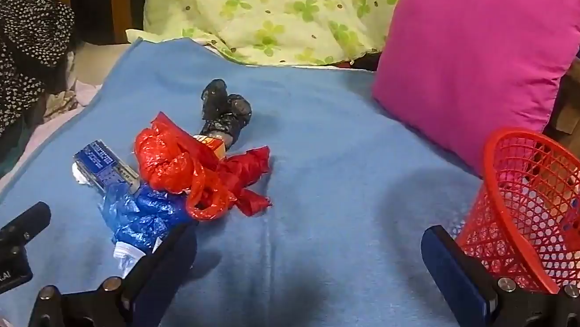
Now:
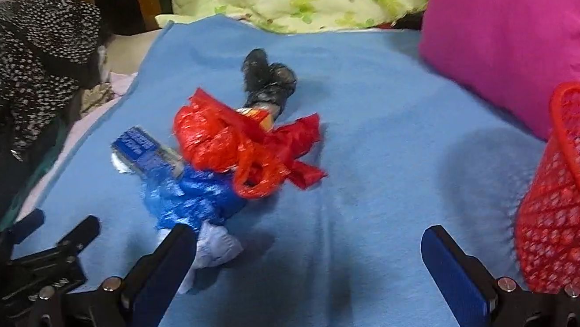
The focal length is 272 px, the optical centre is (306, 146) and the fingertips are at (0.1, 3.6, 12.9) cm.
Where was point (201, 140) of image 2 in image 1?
[160, 162]
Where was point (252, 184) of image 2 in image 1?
[203, 207]
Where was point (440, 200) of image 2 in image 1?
[377, 232]
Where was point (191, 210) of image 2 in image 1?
[146, 226]
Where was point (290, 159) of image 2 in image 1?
[239, 187]
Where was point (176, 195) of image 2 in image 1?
[132, 211]
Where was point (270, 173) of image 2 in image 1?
[219, 198]
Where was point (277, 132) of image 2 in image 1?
[228, 161]
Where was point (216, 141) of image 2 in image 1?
[173, 164]
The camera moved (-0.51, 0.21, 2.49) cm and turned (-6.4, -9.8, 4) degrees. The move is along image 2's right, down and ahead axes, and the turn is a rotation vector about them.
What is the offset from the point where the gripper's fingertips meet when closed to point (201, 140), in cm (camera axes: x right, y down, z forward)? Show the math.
In image 1: (160, 162)
Lens distortion: too large to triangulate
Depth ≈ 23.8 cm
Right of the camera ≈ -9.6 cm
Down from the camera ≈ -0.5 cm
Offset = (right, down, depth) - fingertips = (-9.6, -0.5, 23.8) - (0.1, 3.6, 12.9) = (-9.7, -4.1, 10.9) cm
Between the fingers? no
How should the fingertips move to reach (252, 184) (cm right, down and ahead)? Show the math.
In image 1: (203, 207)
Lens distortion: small
With the camera's turn undone = (203, 207) rotated by (6.4, 9.8, -4) degrees = (258, 179)
Disparity in x = 258 - 252 = 6 px, too small to triangulate
Depth ≈ 25.2 cm
Right of the camera = (x - centre x) × depth / focal length = (252 - 306) × 25.2 / 272 = -5.0 cm
Down from the camera = (y - centre y) × depth / focal length = (184 - 146) × 25.2 / 272 = 3.5 cm
Offset = (right, down, depth) - fingertips = (-5.0, 3.5, 25.2) - (0.1, 3.6, 12.9) = (-5.1, -0.1, 12.3) cm
Between the fingers? no
